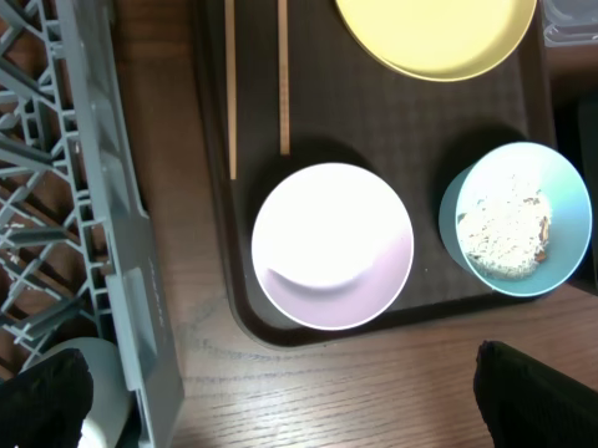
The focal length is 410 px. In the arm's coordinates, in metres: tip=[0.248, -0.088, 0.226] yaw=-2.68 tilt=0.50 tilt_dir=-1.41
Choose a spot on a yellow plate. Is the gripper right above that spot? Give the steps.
Yellow plate: at (442, 39)
Where the gripper would land: (229, 273)
Offset right in the picture: about 0.182 m
Offset up in the picture: about 0.202 m
Picture right, in the arm's axes = (cos(yaw), sin(yaw)) = (cos(-2.68), sin(-2.68)) = (-0.895, -0.445)
Picture up, in the arm's axes = (-sin(yaw), cos(yaw)) = (0.445, -0.895)
Move = offset right * picture right + offset up * picture up = 0.182 * (-0.895, -0.445) + 0.202 * (0.445, -0.895) = (-0.073, -0.262) m
Target = tip + move = (0.248, -0.088) + (-0.073, -0.262) = (0.175, -0.350) m
Distance to move = sqrt((-0.073)^2 + (-0.262)^2) = 0.272 m
Lined up (within 0.02 m)? 0.272 >= 0.02, so no
